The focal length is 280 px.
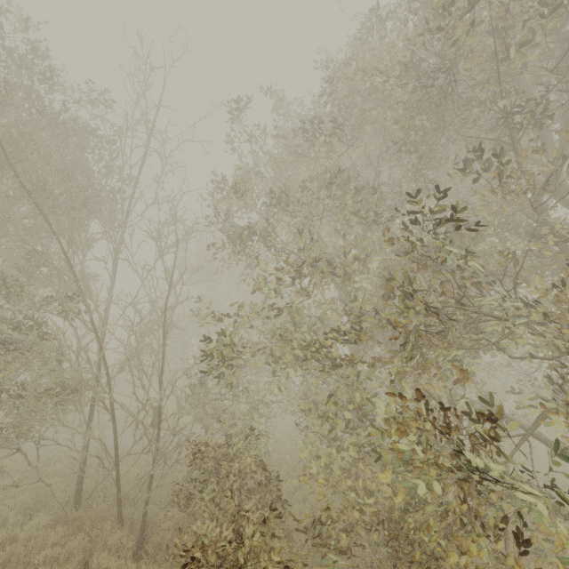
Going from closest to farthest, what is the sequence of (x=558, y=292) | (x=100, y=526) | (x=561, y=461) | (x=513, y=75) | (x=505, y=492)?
(x=558, y=292)
(x=505, y=492)
(x=513, y=75)
(x=100, y=526)
(x=561, y=461)

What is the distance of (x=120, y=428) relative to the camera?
14.5 meters

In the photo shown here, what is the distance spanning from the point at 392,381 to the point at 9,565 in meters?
8.09

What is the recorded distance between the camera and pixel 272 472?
22.6 ft

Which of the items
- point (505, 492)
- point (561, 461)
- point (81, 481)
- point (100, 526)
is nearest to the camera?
point (505, 492)

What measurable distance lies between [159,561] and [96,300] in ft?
20.0

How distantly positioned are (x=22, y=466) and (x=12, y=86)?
460 inches

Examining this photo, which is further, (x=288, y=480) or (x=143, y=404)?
(x=288, y=480)

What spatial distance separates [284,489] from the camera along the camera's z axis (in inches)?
365

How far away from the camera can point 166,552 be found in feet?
20.3

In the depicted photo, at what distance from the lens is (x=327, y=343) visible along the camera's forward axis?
4.73 meters

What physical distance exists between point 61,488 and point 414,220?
12118 millimetres

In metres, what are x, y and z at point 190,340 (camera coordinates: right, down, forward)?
(-6.70, 3.97, 20.33)

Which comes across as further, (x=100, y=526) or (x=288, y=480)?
(x=288, y=480)

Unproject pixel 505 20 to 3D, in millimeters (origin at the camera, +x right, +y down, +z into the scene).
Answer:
(3419, -4093, 4402)

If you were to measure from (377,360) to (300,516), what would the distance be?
6.18 m

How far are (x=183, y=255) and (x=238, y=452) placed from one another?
1890 centimetres

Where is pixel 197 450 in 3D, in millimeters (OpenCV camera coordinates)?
(-1911, 3656, 6273)

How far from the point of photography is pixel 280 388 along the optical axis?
756 centimetres

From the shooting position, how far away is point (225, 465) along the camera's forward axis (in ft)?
20.9

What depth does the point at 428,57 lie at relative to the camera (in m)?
7.14

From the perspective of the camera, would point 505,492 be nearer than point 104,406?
Yes

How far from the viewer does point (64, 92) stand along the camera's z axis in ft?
24.6
